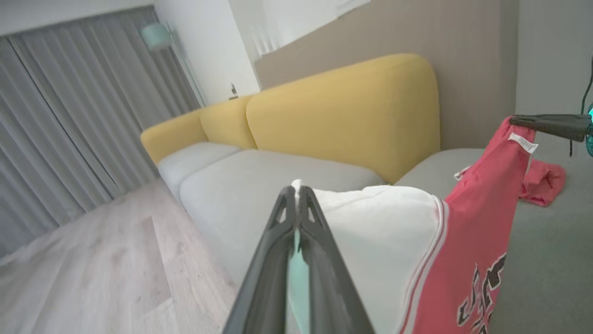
How far do you reckon the spot at x=226, y=171 is from the wooden floor @ x=92, y=259? (in m)
Estimated: 1.36 meters.
What is the distance between the camera and the spot at x=226, y=171? (in m)
Its depth is about 1.22 meters.
The wooden floor @ x=92, y=259 vs the spot at x=121, y=53, which is nearer the lens?
Pretty sure it's the wooden floor @ x=92, y=259.
The spot at x=63, y=53 is how far from the camera? (in m)
2.39 meters.
